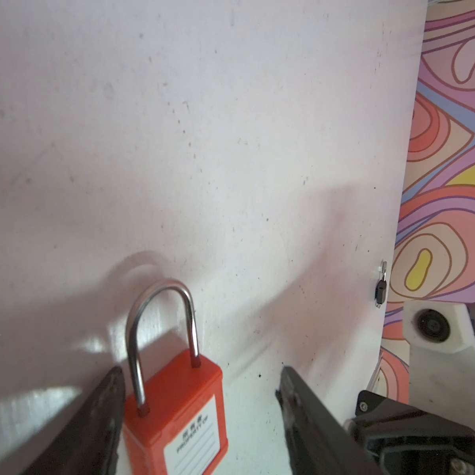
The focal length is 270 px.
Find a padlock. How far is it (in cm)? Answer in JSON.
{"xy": [176, 441], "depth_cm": 9.5}
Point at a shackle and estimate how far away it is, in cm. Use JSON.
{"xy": [132, 342], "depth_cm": 9.5}
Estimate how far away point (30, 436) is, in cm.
7.8
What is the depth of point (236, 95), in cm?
12.3
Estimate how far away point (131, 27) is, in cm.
8.2
